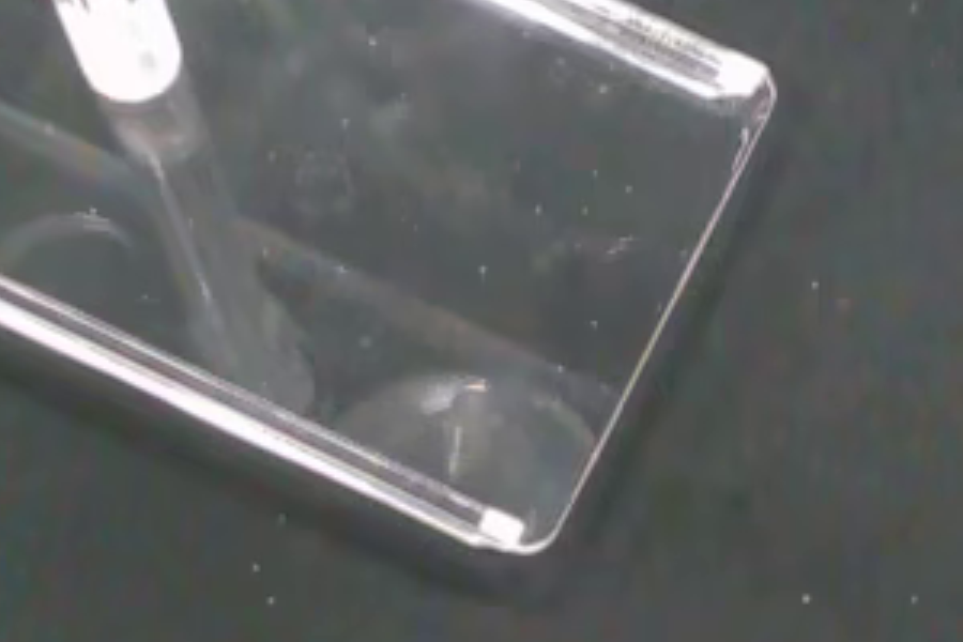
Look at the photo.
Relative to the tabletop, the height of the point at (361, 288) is 0.0 cm.
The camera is 30.5 cm above the tabletop.
